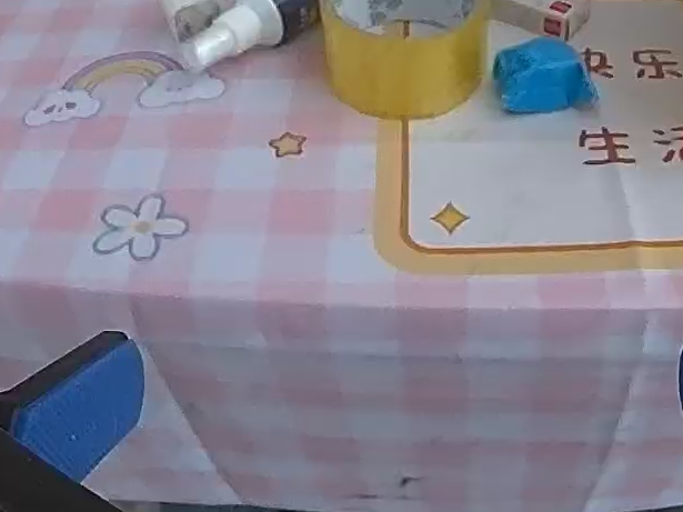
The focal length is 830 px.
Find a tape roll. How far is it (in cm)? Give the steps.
Location: (383, 64)
Edges: (323, 34), (486, 34)
Apparent size = 486 - 323 = 163 px
Physical size ≈ 7.5 cm
Distance from the camera = focal length * physical size / apparent size = 830 * 7.5 / 163 = 38.2 cm
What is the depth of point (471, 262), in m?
0.32
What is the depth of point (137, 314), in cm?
31.2
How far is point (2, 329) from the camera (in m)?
0.32
